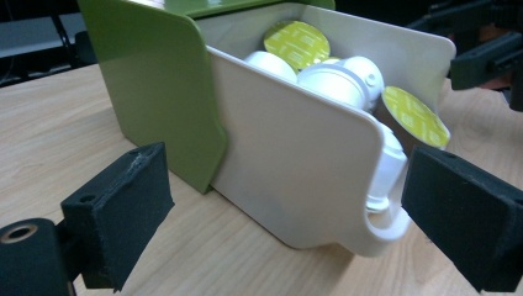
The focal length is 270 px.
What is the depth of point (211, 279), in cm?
15.9
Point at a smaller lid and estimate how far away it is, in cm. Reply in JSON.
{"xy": [411, 114], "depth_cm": 17.4}
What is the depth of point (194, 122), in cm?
16.7
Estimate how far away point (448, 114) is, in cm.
32.4
